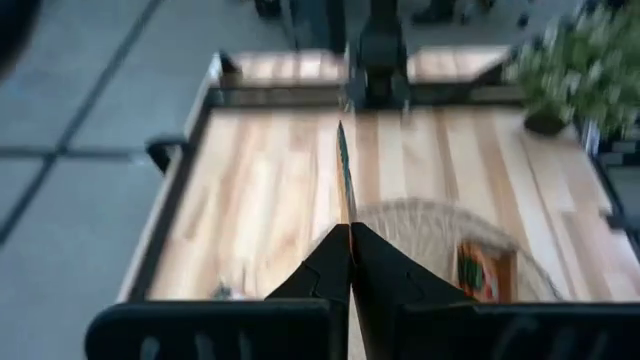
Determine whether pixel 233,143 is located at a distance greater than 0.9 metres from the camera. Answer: No
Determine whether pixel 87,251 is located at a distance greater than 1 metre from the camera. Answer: Yes
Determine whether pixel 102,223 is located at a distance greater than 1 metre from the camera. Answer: Yes
